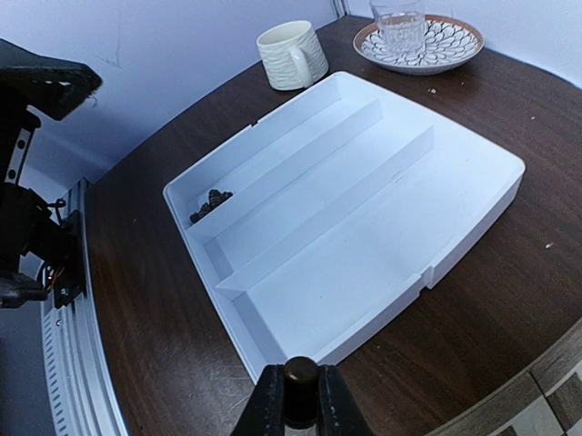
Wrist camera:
Depth of the spot at (50, 221) from the viewer?
Looks like 36.2 centimeters.
What distance is the spot at (197, 146) from the camera at?
45.4 centimeters from the camera.
The spot at (90, 256): less than 80 centimeters from camera? Return a boolean.
True
From the camera, how far is the spot at (426, 143)?
I'd estimate 29.1 centimeters.
How far away from the viewer does the spot at (381, 378) sit?
Estimated at 19.9 centimeters.
Compared to the spot at (273, 351), how much farther from the lens is the spot at (316, 107)?
Around 15.7 centimeters, I think.
Based on this photo, what's the distance between the spot at (316, 107) and the spot at (426, 143)?
16.2 centimeters
